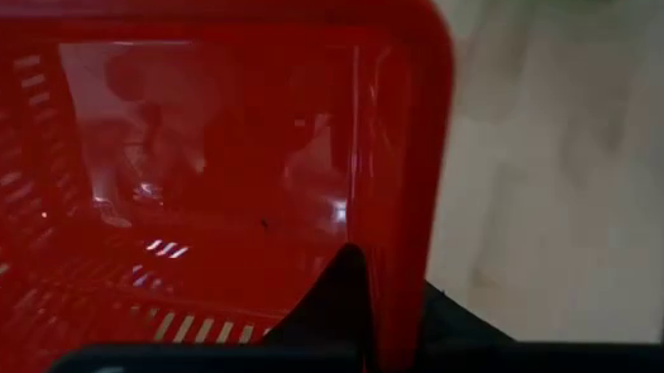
The image puts the spot at column 616, row 142 at a depth of 37 cm.
Looking through the camera, the spot at column 477, row 76 is about 40 cm away.
The spot at column 443, row 343 has a depth from the camera of 6 cm.
Relative to the camera, the spot at column 625, row 238 sits at a depth of 35 cm.
Judging by eye, the spot at column 625, row 293 is 34 cm from the camera.
The distance separating the spot at column 616, row 142 and the spot at column 464, row 224 is roughly 15 cm.
The segment joining the spot at column 477, row 76 and the spot at column 443, row 343 has a length of 38 cm.
